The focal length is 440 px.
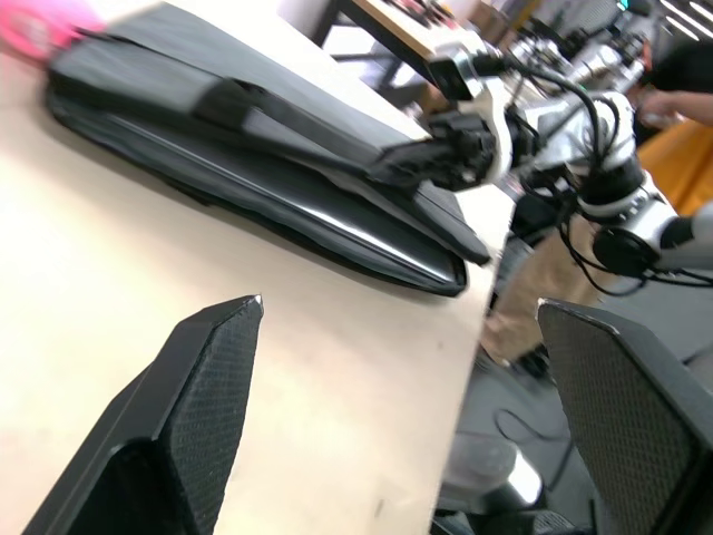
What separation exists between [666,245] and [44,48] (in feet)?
1.825

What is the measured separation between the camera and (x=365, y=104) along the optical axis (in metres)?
0.678

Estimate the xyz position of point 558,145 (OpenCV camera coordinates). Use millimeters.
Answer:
(167, -100, 362)

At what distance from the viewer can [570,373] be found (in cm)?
8.6

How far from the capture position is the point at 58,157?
0.948 ft

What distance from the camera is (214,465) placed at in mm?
71

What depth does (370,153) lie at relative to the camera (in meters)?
0.372

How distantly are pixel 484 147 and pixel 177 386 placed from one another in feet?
1.032

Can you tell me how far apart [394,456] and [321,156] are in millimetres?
222

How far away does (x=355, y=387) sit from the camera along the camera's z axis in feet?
0.886

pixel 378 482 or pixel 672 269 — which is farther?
pixel 672 269

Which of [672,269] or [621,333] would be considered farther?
[672,269]

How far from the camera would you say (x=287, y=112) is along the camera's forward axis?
0.354m

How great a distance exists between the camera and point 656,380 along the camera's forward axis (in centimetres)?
6.4

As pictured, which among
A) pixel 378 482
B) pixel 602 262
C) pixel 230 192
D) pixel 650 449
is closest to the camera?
pixel 650 449

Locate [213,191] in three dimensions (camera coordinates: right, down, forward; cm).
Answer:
(-10.4, -5.4, 31.6)

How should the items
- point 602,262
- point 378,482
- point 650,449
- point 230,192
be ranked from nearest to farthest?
1. point 650,449
2. point 378,482
3. point 230,192
4. point 602,262

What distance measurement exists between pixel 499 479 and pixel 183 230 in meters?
0.329

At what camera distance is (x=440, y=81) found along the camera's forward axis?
338 mm

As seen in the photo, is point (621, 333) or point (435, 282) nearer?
point (621, 333)

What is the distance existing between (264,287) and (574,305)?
226mm

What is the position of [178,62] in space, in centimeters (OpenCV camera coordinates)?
(-14.9, -17.0, 36.5)

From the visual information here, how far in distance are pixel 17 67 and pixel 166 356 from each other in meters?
0.383
